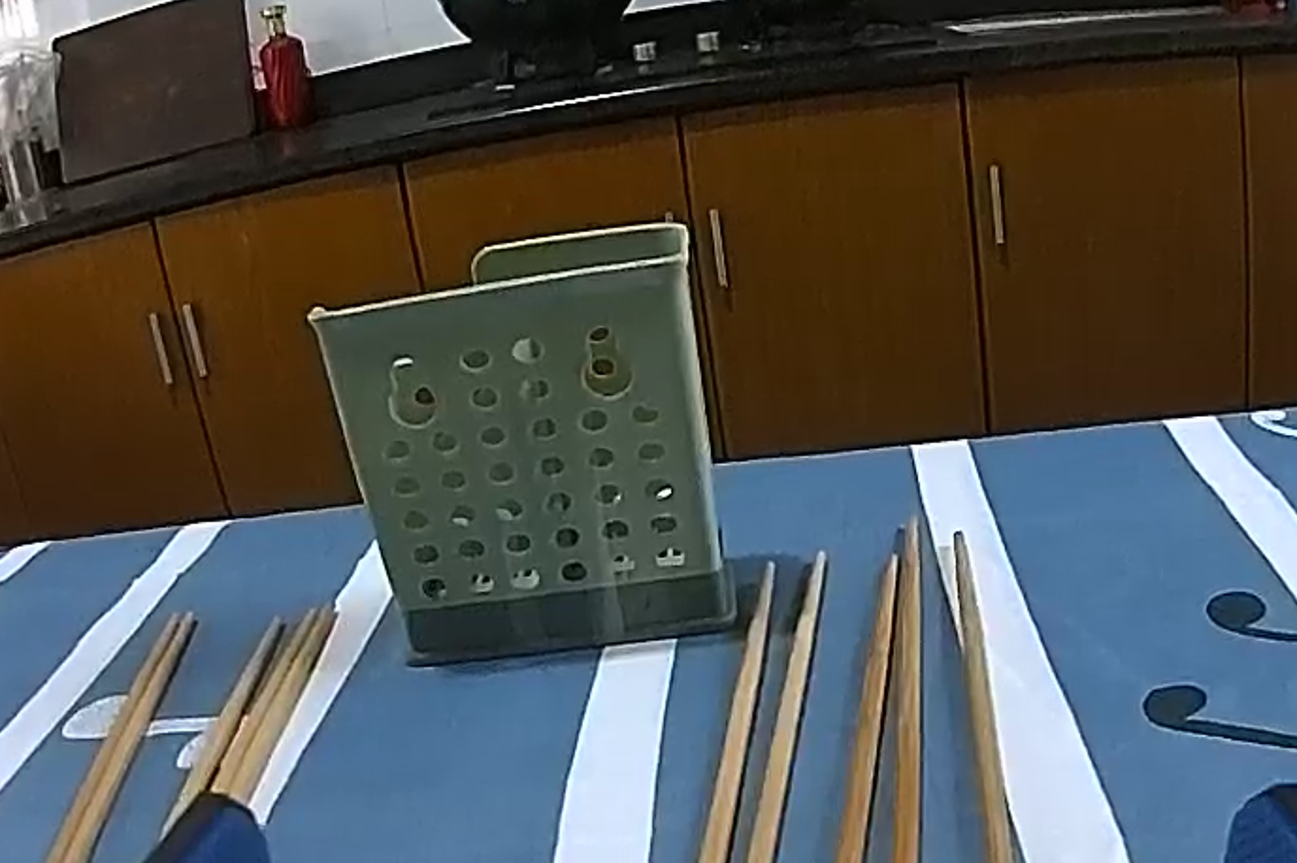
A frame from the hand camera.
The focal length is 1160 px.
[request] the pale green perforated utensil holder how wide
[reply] 5.1 inches
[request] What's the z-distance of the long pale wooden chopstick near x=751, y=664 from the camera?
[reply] 15.8 inches
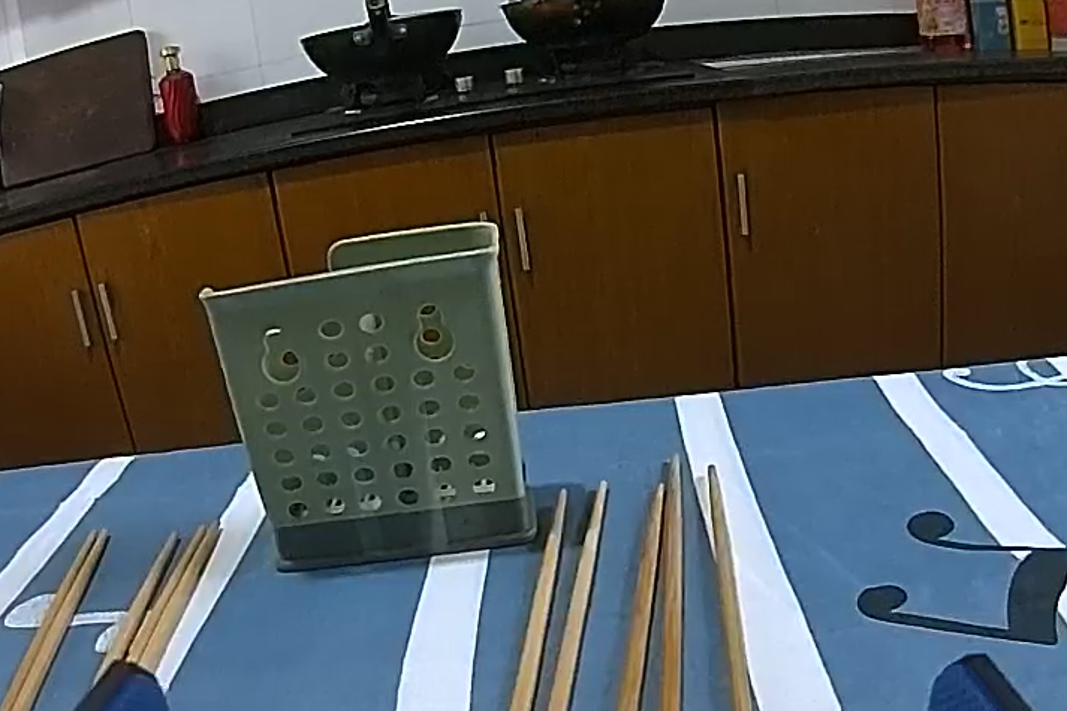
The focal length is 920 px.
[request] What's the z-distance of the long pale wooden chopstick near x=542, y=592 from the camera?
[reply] 15.4 inches
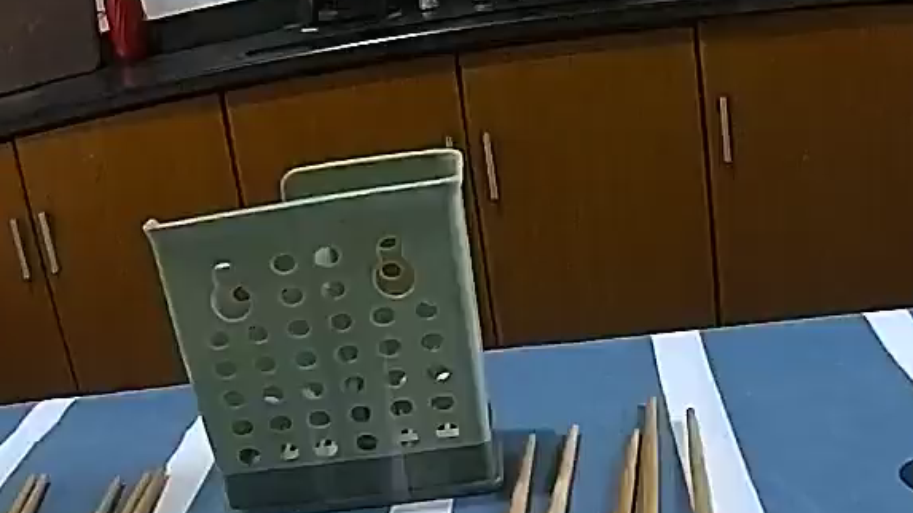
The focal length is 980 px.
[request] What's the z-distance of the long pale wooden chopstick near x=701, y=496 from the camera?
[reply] 16.1 inches
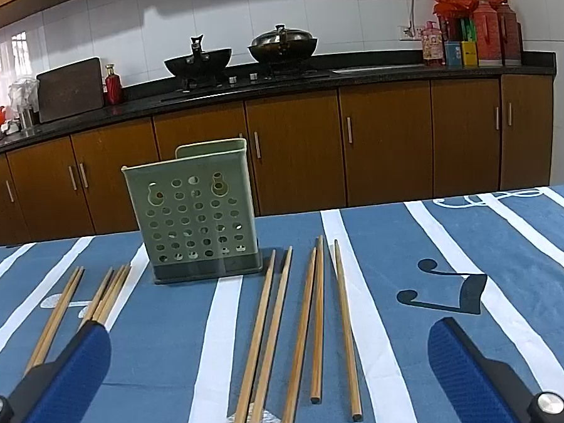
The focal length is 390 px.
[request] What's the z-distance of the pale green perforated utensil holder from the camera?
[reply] 16.0 inches
